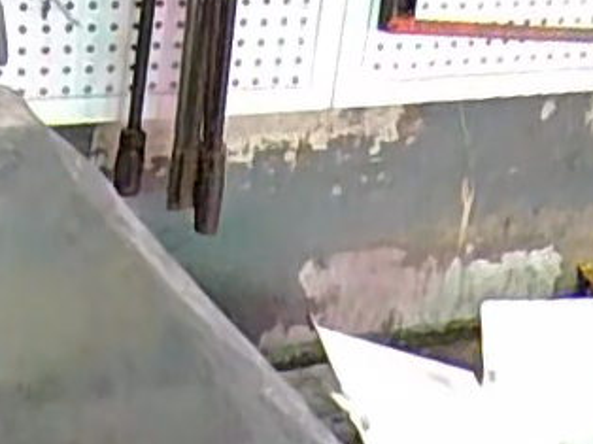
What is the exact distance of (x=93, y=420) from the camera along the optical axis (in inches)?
23.99

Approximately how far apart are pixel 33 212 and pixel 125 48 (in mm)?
294

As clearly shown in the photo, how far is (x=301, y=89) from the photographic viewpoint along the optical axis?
856 mm

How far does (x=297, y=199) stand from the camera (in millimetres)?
967

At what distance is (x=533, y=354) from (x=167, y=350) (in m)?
0.344

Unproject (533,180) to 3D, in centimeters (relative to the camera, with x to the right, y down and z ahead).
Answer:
(21.7, -3.9, 104.9)

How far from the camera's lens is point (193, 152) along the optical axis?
0.763m

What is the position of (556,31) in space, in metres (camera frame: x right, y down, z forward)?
(0.206, -0.153, 0.904)

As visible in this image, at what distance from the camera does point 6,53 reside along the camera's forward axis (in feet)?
2.431

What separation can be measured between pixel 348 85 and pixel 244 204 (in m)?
0.147

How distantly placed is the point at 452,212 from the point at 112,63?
382 mm

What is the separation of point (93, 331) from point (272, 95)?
34.1cm

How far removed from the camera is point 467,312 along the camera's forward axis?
42.87 inches

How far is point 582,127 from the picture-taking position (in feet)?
3.360

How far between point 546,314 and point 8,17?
0.413 m

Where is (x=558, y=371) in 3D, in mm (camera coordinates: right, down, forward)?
(174, 99, 773)

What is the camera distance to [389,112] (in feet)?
2.998

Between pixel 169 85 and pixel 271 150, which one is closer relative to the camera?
pixel 169 85

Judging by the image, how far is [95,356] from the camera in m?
0.572
